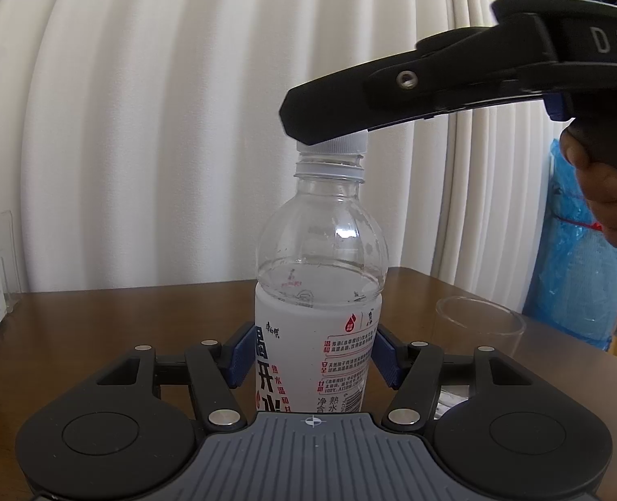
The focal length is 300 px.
How far away from the viewer does the brown table at [111, 316] sit? Answer: 0.303 meters
What's the distance from my viewpoint to the point at [414, 290]? Answer: 0.496 meters
Let me know whether the white cap at [338, 146] is farther from the camera than 0.051 meters. Answer: yep
Are the camera and the point at [114, 160] separated by more than 0.2 meters? Answer: yep
Guess how far the point at [225, 183] is from the lens. Answer: 0.472 meters
Could you estimate how far the point at [236, 226] is from the camera? Answer: 0.505 meters
Depth estimate for the point at [331, 36], please. Answer: 0.486 meters
What's the distance to the point at [390, 344] from the camera position? Answer: 0.112 meters
